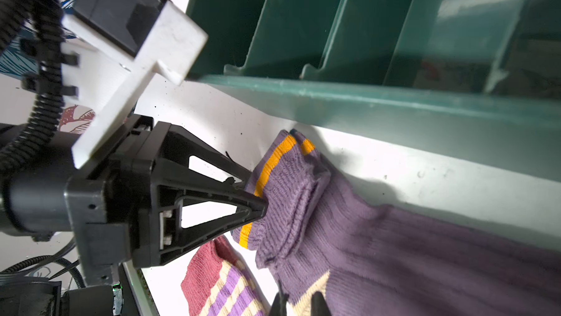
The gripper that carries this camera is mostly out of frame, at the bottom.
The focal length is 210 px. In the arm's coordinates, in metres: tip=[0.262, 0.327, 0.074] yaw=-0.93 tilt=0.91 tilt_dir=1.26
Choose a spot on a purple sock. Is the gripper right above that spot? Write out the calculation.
Purple sock: at (404, 257)
Where the gripper would land: (326, 288)
Gap right in the image ≈ 0.038 m
Gap up in the image ≈ 0.016 m
Image right, in the arm's axes = (cos(yaw), sin(yaw)) = (cos(-0.93), sin(-0.93)) = (0.598, -0.802)
Image up, in the arm's axes = (-sin(yaw), cos(yaw)) = (0.802, 0.598)
Move = gap right × image right + gap up × image up = 0.038 × (0.598, -0.802) + 0.016 × (0.802, 0.598) = (0.036, -0.021) m
Target = tip + move = (0.262, 0.327) + (0.036, -0.021) = (0.298, 0.306) m
Length of the move = √(0.036² + (-0.021)²) = 0.042 m
Lined up (within 0.02 m)? 0.042 ≥ 0.02, so no
